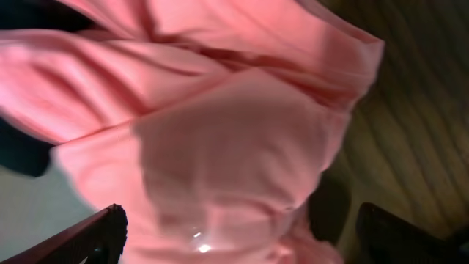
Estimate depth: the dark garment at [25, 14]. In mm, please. 92
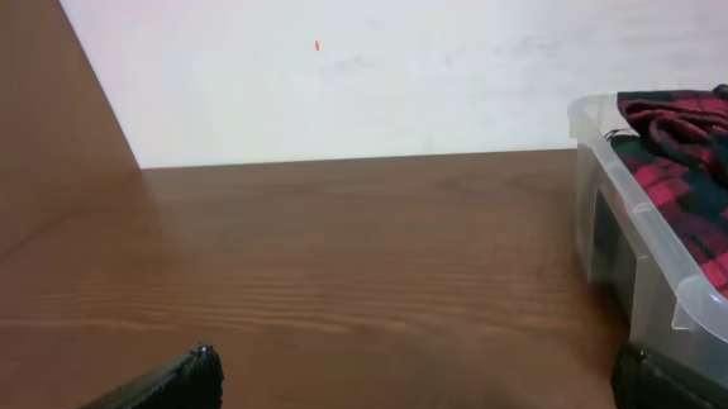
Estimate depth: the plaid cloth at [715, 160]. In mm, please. 243
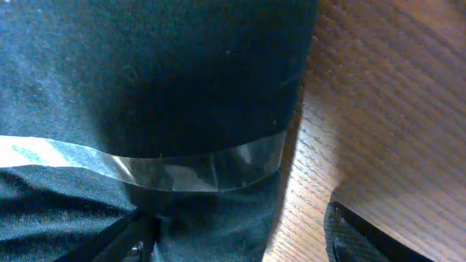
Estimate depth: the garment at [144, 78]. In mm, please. 70
